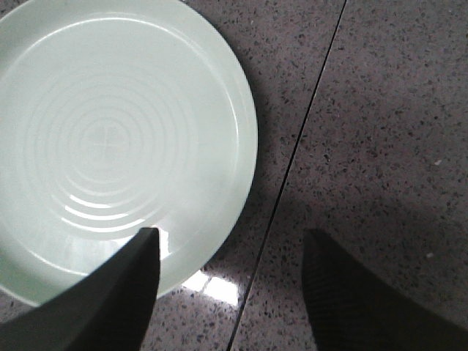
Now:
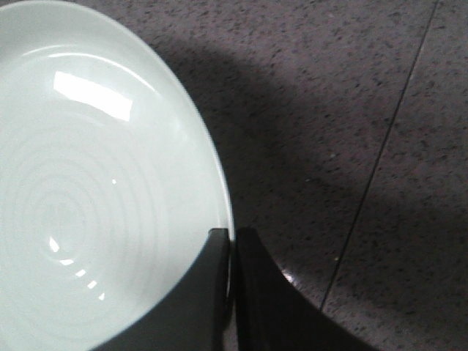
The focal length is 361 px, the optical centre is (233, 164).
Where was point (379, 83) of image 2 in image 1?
[284, 101]
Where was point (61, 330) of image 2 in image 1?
out of view
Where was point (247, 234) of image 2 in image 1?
on the gripper
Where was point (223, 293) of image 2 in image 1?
on the gripper
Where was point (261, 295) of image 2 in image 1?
on the gripper
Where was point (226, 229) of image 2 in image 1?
on the gripper
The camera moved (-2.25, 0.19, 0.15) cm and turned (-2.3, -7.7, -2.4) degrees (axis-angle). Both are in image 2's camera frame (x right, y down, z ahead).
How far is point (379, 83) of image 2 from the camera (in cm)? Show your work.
Same point in image 1: (284, 101)
Lens distortion: small
Corrected for the turn = (284, 101) rotated by (2.3, 7.7, 2.4) degrees = (338, 87)
Parallax in x = 338 - 379 = -41 px
Pixels from centre = 338 - 233 = 105 px
Depth = (focal length × move right - pixels from centre × move ahead) / parallax = (361 × (-2.25) - 105 × 0.15) / (-41) = (-812.25 - 15.75) / (-41) = -828 / (-41) = 20.2 cm
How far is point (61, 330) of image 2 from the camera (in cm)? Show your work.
Same point in image 1: out of view, so can't triangulate
Depth by eye ≈ 14.9 cm
